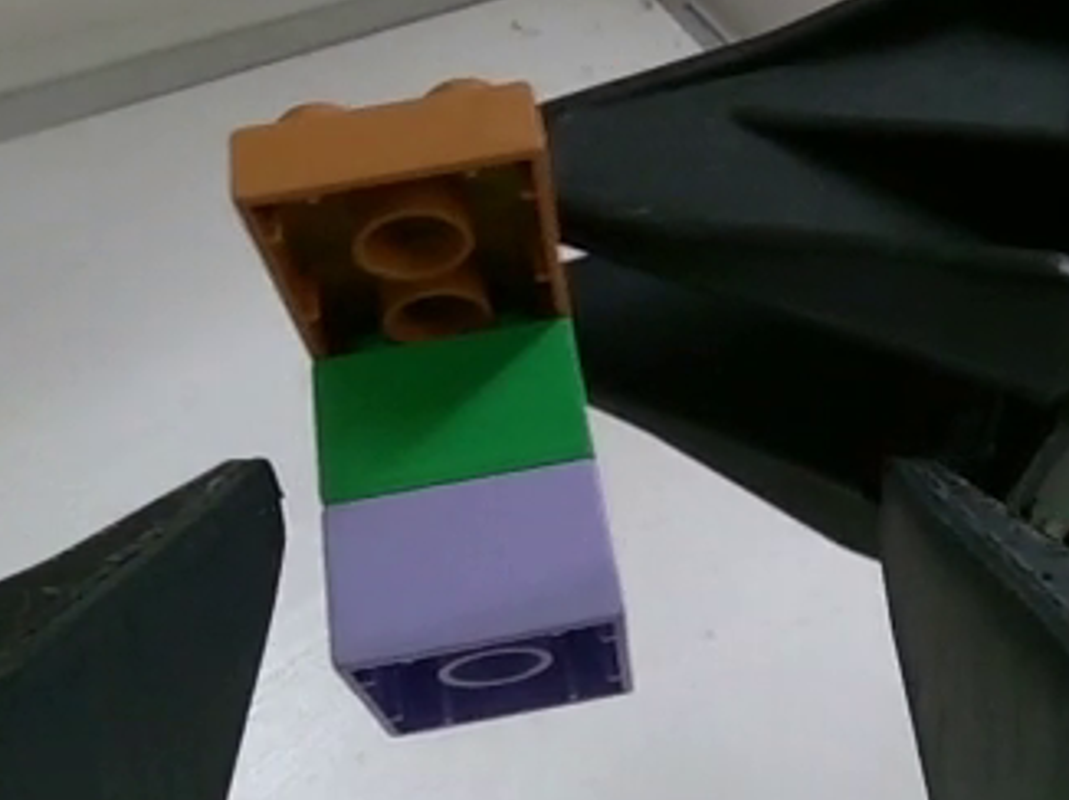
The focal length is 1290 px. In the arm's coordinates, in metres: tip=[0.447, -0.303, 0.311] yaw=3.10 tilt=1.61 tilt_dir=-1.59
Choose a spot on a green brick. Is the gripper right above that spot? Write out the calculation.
Green brick: pixel (470, 408)
Where the gripper would land: (572, 485)
Gap right in the image: about -0.014 m
Gap up in the image: about 0.004 m
Image right, in the arm's axes = (cos(yaw), sin(yaw)) = (cos(3.10), sin(3.10)) = (-0.999, 0.042)
Image up, in the arm's axes = (-sin(yaw), cos(yaw)) = (-0.042, -0.999)
Move = gap right * image right + gap up * image up = -0.014 * (-0.999, 0.042) + 0.004 * (-0.042, -0.999) = (0.014, -0.005) m
Goal = tip + move = (0.447, -0.303) + (0.014, -0.005) = (0.461, -0.308) m
Length of the move = sqrt(0.014^2 + (-0.005)^2) = 0.015 m
Lined up (within 0.02 m)? 0.015 < 0.02, so yes
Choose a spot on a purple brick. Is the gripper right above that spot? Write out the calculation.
Purple brick: pixel (470, 588)
Where the gripper would land: (572, 485)
Gap right in the image: about -0.010 m
Gap up in the image: about -0.015 m
Image right, in the arm's axes = (cos(yaw), sin(yaw)) = (cos(3.10), sin(3.10)) = (-0.999, 0.042)
Image up, in the arm's axes = (-sin(yaw), cos(yaw)) = (-0.042, -0.999)
Move = gap right * image right + gap up * image up = -0.010 * (-0.999, 0.042) + (-0.015) * (-0.042, -0.999) = (0.011, 0.015) m
Goal = tip + move = (0.447, -0.303) + (0.011, 0.015) = (0.458, -0.288) m
Length of the move = sqrt(0.011^2 + 0.015^2) = 0.019 m
Lined up (within 0.02 m)? 0.019 < 0.02, so yes
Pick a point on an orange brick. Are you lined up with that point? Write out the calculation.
Orange brick: pixel (398, 221)
Where the gripper would land: (572, 485)
Gap right in the image: about -0.028 m
Gap up in the image: about 0.017 m
Image right, in the arm's axes = (cos(yaw), sin(yaw)) = (cos(3.10), sin(3.10)) = (-0.999, 0.042)
Image up, in the arm's axes = (-sin(yaw), cos(yaw)) = (-0.042, -0.999)
Move = gap right * image right + gap up * image up = -0.028 * (-0.999, 0.042) + 0.017 * (-0.042, -0.999) = (0.027, -0.018) m
Goal = tip + move = (0.447, -0.303) + (0.027, -0.018) = (0.474, -0.321) m
Length of the move = sqrt(0.027^2 + (-0.018)^2) = 0.032 m
Lined up (within 0.02 m)? 0.032 >= 0.02, so no
